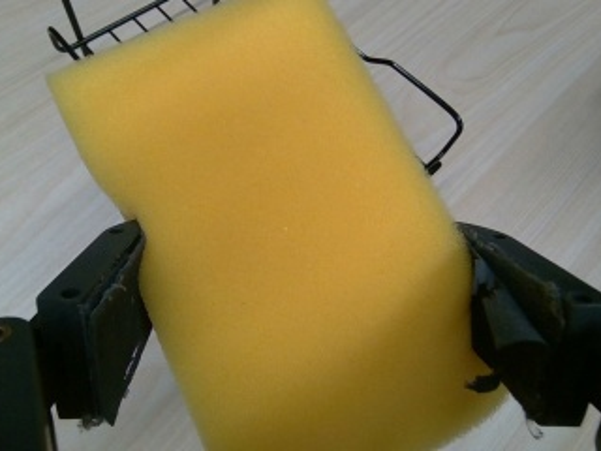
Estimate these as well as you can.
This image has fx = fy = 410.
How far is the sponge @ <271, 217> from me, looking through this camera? 0.092 metres
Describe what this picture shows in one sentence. A black gripper holds a yellow sponge above a pale wood-look surface, with a black wire object partly hidden behind it.
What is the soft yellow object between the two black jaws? It is a sponge.
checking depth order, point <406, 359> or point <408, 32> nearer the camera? point <406, 359>
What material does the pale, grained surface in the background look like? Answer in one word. Wood
